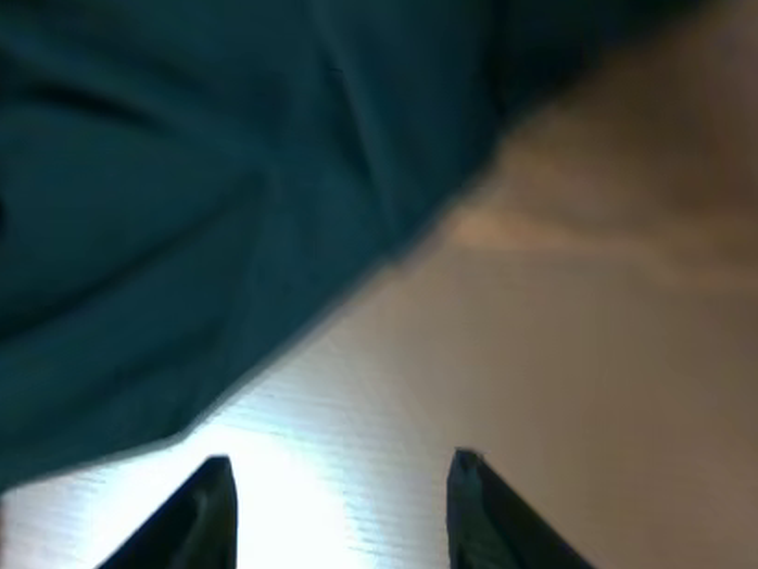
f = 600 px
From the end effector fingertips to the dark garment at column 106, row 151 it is 0.22 metres.
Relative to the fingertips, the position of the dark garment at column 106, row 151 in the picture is higher.
